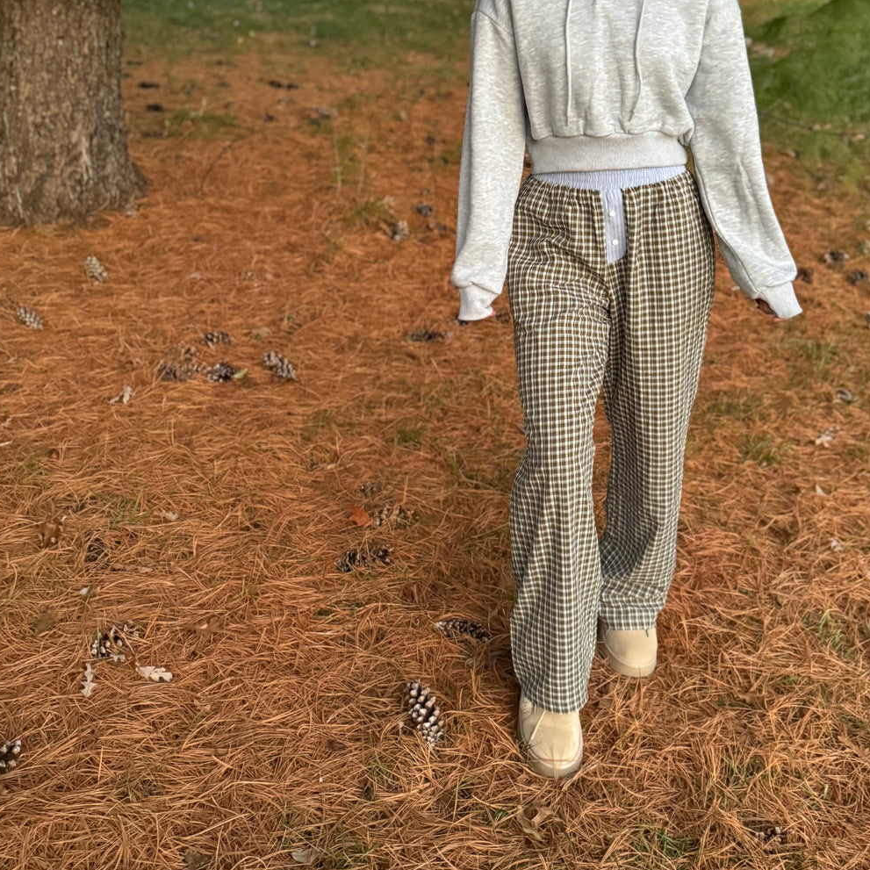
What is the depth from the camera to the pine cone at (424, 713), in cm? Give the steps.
Edges: (408, 682), (435, 745)
Real size across the line of sight ≈ 14.3 cm
Size in pixels = sqrt((435 - 408)^2 + (745 - 682)^2) = 69 px
Focal length ≈ 1080 px
Distance = focal length * real size / size in pixels = 1080 * 14.3 / 69 = 223.8 cm
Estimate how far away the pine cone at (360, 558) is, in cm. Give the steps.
Edges: (335, 562), (391, 551)
Real size across the line of sight ≈ 14.4 cm
Size in pixels = sqrt((391 - 335)^2 + (562 - 551)^2) = 57 px
Distance = focal length * real size / size in pixels = 1080 * 14.4 / 57 = 272.8 cm
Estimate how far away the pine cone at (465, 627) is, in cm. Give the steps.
Edges: (433, 628), (487, 630)
Real size across the line of sight ≈ 12.5 cm
Size in pixels = sqrt((487 - 433)^2 + (630 - 628)^2) = 54 px
Distance = focal length * real size / size in pixels = 1080 * 12.5 / 54 = 250.0 cm
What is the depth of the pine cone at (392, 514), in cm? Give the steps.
Edges: (371, 515), (413, 515)
Real size across the line of sight ≈ 11.4 cm
Size in pixels = 413 - 371 = 42 px
Distance = focal length * real size / size in pixels = 1080 * 11.4 / 42 = 293.1 cm
